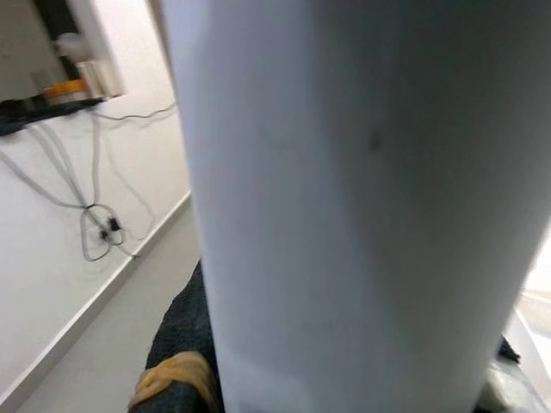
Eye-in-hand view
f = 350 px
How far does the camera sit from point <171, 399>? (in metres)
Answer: 0.061 m.
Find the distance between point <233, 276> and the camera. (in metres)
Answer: 0.058 m.
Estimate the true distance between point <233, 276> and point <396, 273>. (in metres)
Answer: 0.026 m.
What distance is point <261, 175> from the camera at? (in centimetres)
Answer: 4.9 cm.
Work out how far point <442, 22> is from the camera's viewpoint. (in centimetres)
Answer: 4.1 cm.
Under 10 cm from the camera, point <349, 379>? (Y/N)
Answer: Y.
